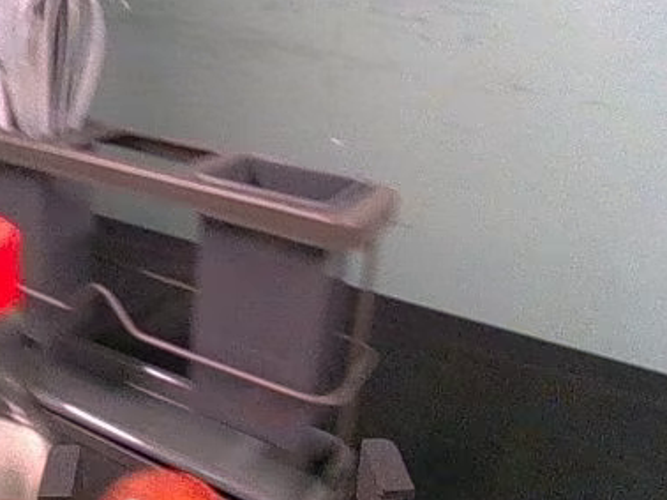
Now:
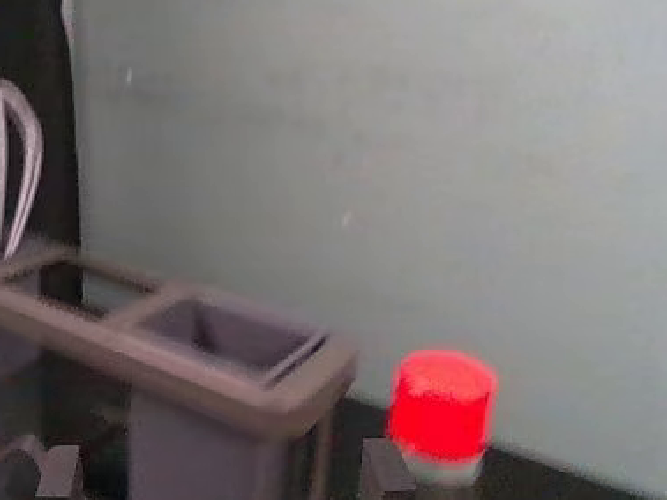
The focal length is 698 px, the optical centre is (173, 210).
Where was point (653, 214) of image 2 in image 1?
[619, 128]
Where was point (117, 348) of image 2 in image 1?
[195, 186]
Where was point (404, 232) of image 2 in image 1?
[391, 150]
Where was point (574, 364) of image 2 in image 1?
[542, 269]
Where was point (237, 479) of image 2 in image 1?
[298, 293]
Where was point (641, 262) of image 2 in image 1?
[606, 172]
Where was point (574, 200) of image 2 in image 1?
[548, 116]
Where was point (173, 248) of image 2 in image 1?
hidden
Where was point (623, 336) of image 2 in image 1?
[587, 241]
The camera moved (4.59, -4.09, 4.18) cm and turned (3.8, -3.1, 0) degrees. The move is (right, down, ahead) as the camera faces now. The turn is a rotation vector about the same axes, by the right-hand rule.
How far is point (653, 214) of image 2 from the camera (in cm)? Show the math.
Same point in image 1: (619, 128)
Lens distortion: too large to triangulate
Depth by eye ~ 63.9 cm
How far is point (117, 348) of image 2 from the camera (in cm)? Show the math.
Same point in image 1: (195, 186)
Lens distortion: small
Without the rotation = (195, 186) rotated by (-3.8, 3.1, 0) degrees = (233, 232)
Shift in x = 233 - 117 = 116 px
Pixels from centre = 233 - 173 = 60 px
Depth = (focal length * move right - pixels from centre * move ahead) / shift = (698 * 4.59 - 60 * 4.18) / 116 = (3203.82 - 250.8) / 116 = 2953.02 / 116 = 25.5 cm
